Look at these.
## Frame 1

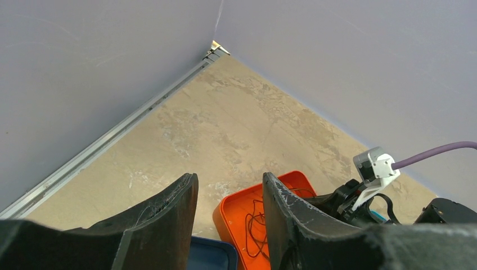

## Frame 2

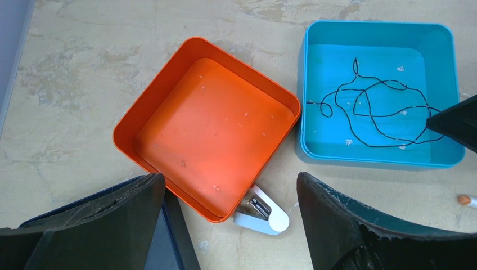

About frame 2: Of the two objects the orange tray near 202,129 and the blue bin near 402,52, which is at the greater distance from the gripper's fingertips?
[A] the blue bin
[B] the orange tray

[A]

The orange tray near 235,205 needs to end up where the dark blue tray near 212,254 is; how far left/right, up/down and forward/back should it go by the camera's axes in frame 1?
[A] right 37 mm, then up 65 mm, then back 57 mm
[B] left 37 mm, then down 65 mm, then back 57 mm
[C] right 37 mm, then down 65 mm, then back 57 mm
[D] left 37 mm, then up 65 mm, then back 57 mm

[B]

